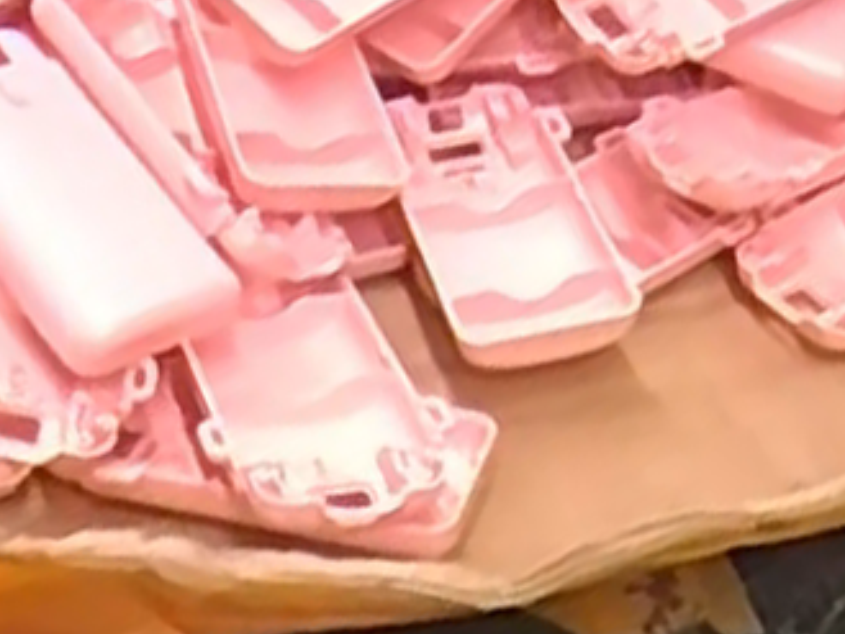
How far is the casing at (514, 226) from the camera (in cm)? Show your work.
Edge pixels: (453, 96), (566, 359)
Physical size ≈ 7.2 cm
Size in pixels = √((566 − 453)² + (359 − 96)²) = 286 px
Focal length ≈ 1850 px
Distance = focal length × physical size / size in pixels = 1850 × 7.2 / 286 = 46.6 cm
